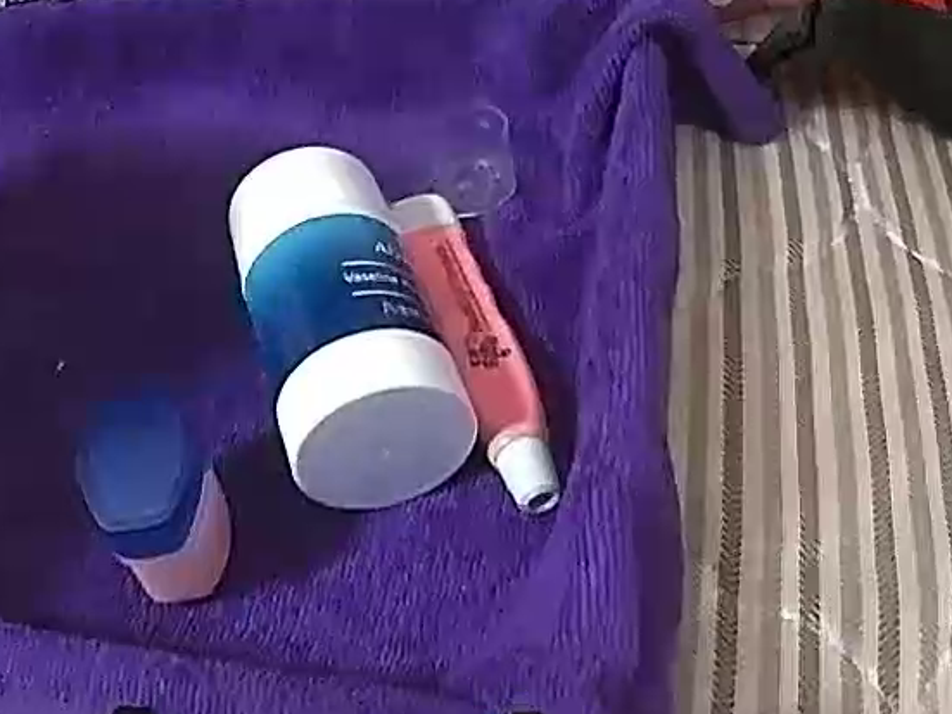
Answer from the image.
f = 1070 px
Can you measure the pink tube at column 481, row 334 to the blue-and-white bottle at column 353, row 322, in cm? 3.5 cm
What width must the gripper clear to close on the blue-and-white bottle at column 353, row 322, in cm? 3.4 cm
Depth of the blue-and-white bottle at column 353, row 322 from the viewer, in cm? 19.2 cm
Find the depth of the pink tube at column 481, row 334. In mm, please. 215 mm
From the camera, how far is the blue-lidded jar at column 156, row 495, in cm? 18.1 cm
